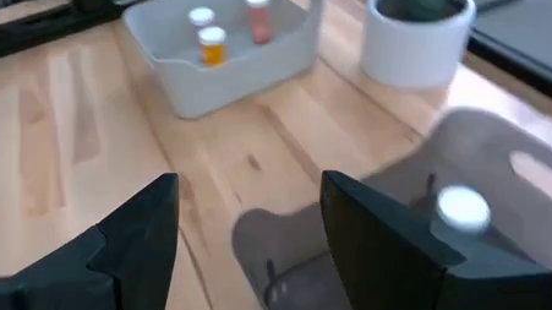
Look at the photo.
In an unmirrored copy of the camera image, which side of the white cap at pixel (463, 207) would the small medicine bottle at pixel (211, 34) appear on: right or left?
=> Left.
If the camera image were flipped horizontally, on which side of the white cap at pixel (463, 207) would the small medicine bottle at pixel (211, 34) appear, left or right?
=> Right.
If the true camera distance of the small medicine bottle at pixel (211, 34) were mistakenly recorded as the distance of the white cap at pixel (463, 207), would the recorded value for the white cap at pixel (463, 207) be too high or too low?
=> Too high.
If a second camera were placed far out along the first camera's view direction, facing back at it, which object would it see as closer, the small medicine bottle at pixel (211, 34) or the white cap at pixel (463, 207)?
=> The small medicine bottle.
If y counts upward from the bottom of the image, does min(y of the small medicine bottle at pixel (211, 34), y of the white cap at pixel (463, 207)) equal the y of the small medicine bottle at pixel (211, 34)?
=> No.
